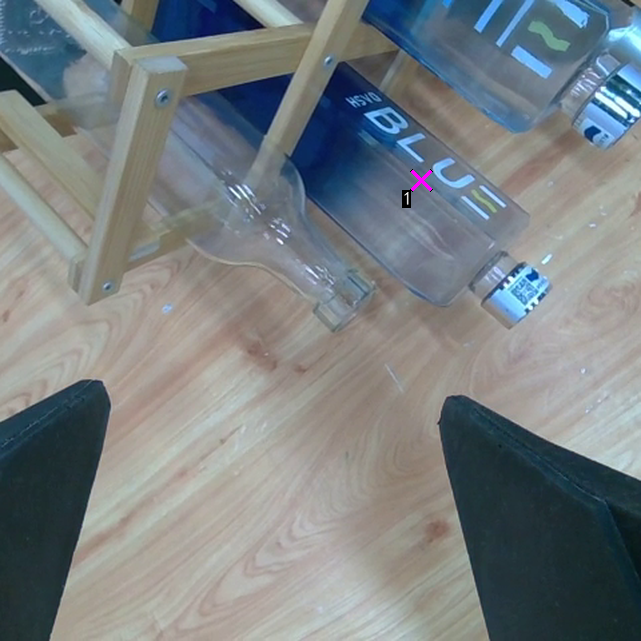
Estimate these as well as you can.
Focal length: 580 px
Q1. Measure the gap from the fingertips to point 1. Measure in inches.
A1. 8.2 in

